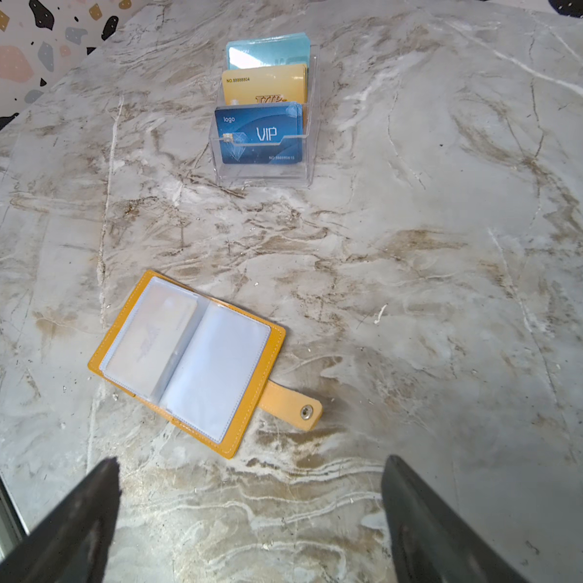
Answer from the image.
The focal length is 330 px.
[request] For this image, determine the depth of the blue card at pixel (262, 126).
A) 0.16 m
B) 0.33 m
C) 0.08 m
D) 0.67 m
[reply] B)
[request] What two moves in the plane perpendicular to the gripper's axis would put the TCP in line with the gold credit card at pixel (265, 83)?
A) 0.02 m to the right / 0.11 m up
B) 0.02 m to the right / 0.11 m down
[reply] A)
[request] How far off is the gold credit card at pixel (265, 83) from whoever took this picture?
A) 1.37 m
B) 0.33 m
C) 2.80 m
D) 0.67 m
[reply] B)
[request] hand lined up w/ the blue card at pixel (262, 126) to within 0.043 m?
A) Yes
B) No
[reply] B)
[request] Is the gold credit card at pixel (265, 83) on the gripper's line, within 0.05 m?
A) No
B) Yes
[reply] A)
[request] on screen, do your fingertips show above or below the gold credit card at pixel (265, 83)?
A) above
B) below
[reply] B)
